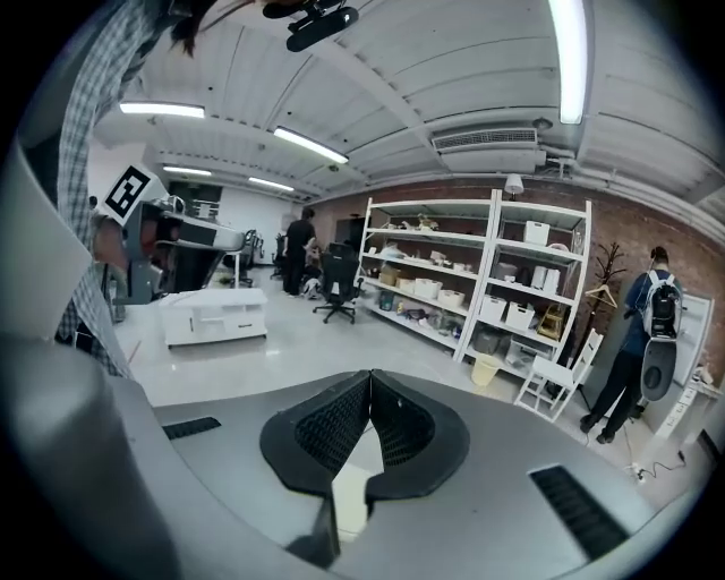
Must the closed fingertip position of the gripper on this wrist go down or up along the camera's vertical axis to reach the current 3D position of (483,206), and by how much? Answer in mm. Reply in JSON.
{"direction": "up", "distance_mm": 990}

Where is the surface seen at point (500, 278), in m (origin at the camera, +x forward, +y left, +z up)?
(1.749, -1.533, 0.125)

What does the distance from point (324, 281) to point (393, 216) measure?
6.174ft

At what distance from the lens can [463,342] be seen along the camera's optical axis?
1.740 m

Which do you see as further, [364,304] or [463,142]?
[364,304]

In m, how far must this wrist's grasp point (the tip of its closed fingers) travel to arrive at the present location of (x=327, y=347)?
1.759

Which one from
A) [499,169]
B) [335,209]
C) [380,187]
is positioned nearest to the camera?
[499,169]

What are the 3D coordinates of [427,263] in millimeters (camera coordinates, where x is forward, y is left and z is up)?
(2093, -717, 321)

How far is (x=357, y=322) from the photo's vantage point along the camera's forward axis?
2.479m

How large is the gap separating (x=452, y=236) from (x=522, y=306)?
3.541ft

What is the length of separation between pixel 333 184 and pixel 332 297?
384.7 cm

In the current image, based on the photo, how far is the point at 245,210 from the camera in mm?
4784

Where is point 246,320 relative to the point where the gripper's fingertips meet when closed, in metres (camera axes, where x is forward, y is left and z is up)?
(1.287, 1.174, -0.245)

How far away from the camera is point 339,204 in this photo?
448.7 cm

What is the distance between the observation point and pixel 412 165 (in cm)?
278.2

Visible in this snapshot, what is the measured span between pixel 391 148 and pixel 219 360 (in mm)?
3600

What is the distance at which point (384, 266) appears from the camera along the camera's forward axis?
2.547 m

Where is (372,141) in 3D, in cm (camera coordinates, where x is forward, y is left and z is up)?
(223.8, -1.5, 237.2)

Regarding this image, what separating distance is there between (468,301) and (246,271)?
425.1cm

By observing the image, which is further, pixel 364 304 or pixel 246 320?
pixel 364 304

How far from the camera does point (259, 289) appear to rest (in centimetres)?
178.7

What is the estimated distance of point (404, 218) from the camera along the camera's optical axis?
2934 mm

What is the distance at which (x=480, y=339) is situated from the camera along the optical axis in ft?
5.440

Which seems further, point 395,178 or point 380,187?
point 380,187

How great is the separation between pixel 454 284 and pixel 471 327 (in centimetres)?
84.9

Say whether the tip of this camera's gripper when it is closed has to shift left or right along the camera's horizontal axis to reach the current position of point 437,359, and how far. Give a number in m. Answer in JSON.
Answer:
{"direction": "right", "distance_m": 0.764}

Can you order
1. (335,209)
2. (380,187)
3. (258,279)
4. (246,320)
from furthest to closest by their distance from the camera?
(335,209)
(258,279)
(380,187)
(246,320)
